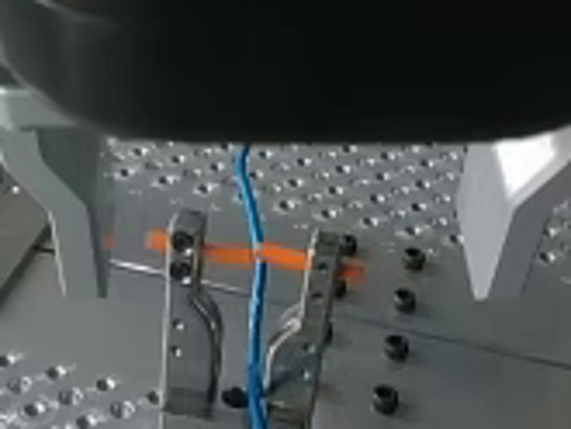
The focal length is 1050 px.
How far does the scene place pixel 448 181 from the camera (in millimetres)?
525

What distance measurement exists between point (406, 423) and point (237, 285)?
97 millimetres

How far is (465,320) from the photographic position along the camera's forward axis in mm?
440

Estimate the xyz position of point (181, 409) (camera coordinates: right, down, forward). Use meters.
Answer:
(-0.022, 0.041, 0.219)

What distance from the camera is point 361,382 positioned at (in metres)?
0.405

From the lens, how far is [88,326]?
1.361ft

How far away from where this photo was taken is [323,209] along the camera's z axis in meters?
0.496

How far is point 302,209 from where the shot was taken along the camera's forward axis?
495 mm

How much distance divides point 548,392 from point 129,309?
6.57 inches

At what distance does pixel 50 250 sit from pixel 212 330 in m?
0.259

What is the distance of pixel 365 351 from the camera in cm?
41.8

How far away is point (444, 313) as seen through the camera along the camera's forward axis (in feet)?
1.453

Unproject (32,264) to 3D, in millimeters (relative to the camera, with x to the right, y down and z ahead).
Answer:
(-108, 21, 442)

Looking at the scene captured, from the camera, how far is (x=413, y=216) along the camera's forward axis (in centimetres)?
49.8

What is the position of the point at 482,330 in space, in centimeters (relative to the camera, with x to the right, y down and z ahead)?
(8.0, 4.7, 43.6)
